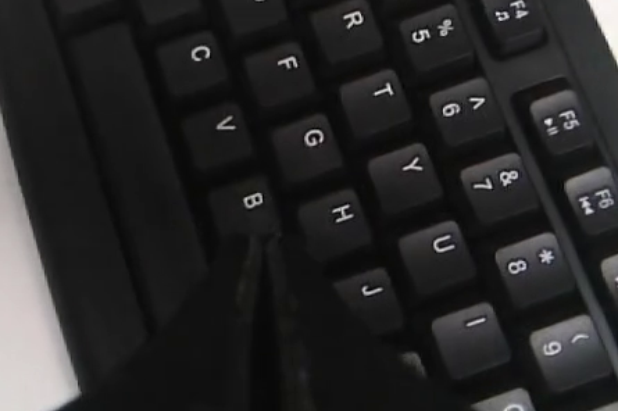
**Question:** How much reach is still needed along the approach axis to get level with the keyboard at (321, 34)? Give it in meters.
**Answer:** 0.062 meters

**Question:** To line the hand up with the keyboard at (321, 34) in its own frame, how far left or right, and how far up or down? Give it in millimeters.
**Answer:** Right 15 millimeters and up 38 millimeters

